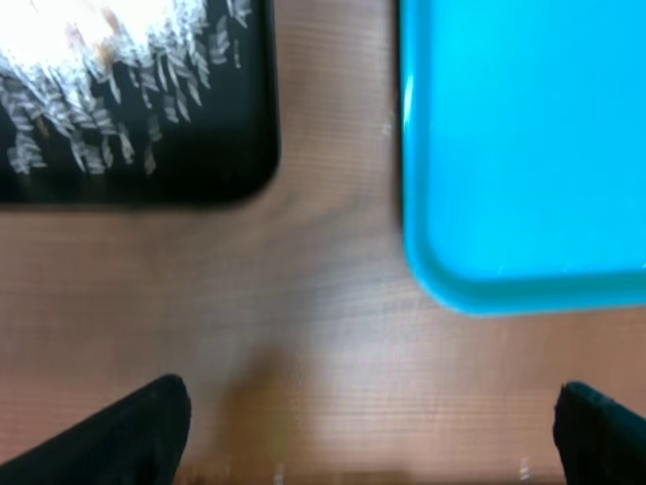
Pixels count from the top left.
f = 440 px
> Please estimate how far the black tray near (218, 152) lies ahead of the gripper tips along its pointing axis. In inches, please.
5.1in or so.
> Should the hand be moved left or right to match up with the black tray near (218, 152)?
Hmm, left.
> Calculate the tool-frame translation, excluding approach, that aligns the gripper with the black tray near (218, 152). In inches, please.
You'd move 2.8in left and 0.8in up.
